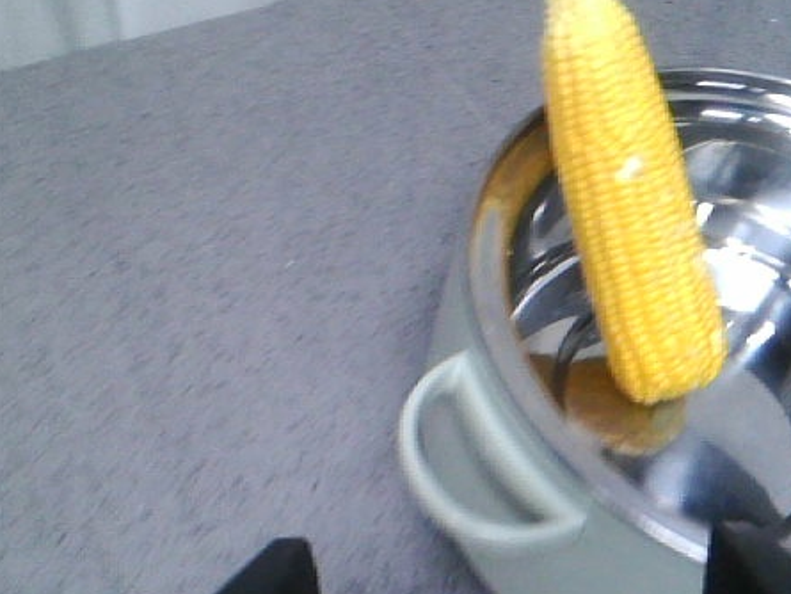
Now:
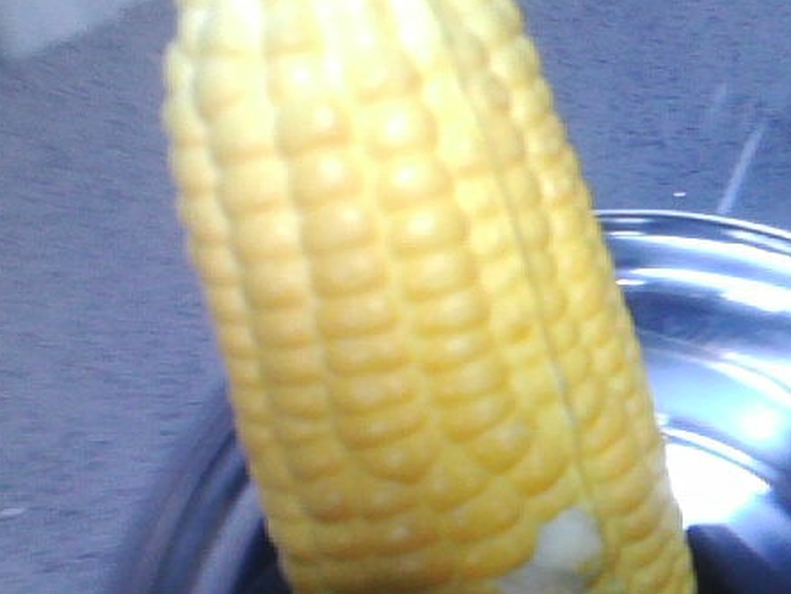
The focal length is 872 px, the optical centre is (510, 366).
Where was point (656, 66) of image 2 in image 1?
[734, 60]
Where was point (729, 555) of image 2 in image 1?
on the gripper
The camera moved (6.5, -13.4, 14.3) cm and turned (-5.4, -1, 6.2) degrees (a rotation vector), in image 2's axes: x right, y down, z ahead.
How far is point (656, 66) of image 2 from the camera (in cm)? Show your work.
In image 1: (734, 60)
Lens distortion: small
Without the rotation = (734, 60) rotated by (5.4, 1, -6.2) degrees = (719, -62)
Disparity in y = -62 − 66 = -128 px
Pixels from centre = -62 − 366 = -428 px
Depth = (focal length × move down − pixels from centre × move ahead) / disparity = (872 × (-13.4) − (-428) × 14.3) / (-128) = (-11684.8 − (-6120.4)) / (-128) = -5564.4 / (-128) = 43.5 cm
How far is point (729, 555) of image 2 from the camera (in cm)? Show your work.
In image 1: it moves with the camera, so can't triangulate
Depth ≈ 10.6 cm
